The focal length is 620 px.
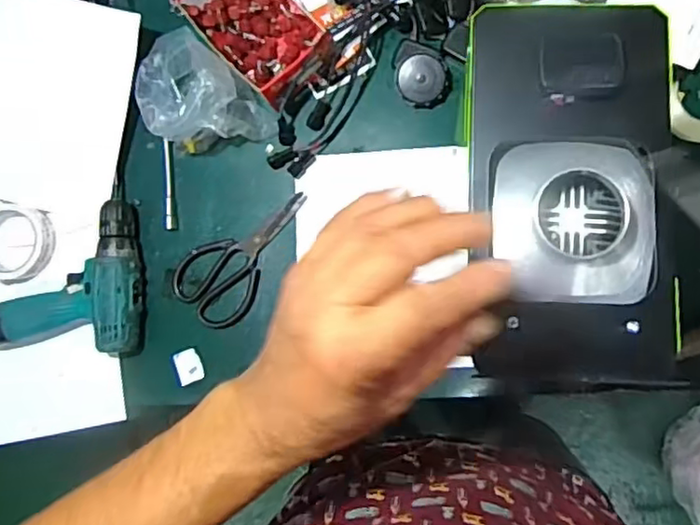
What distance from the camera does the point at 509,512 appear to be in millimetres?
378

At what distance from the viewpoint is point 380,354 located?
273 millimetres

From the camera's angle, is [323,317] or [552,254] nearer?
[323,317]

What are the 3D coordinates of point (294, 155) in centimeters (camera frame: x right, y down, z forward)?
(-6.9, -13.6, 77.7)

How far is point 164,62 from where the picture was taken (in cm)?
76.9

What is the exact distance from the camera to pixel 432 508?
14.84 inches

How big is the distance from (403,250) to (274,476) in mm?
134

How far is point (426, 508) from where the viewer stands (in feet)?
1.232

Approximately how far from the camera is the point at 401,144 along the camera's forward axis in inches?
30.80

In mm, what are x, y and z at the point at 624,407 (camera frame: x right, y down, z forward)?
(628, 329, 1398)

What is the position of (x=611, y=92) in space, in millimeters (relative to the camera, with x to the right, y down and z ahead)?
(180, -117, 411)

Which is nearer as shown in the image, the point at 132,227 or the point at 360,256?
the point at 360,256

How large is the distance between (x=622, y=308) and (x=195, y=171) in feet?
1.851

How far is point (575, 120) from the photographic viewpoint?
0.422 meters

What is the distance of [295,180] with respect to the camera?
30.56 inches

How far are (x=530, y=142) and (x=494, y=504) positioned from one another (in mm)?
241

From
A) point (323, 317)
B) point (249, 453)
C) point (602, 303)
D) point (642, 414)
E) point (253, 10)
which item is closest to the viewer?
point (323, 317)

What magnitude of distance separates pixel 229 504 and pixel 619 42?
37.4cm

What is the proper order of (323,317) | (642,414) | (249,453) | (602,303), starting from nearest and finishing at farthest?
(323,317), (249,453), (602,303), (642,414)

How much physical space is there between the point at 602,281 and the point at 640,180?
0.244ft

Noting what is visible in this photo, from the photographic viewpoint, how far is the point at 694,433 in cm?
125.3

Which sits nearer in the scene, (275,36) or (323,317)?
(323,317)

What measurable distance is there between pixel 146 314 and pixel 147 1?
423mm
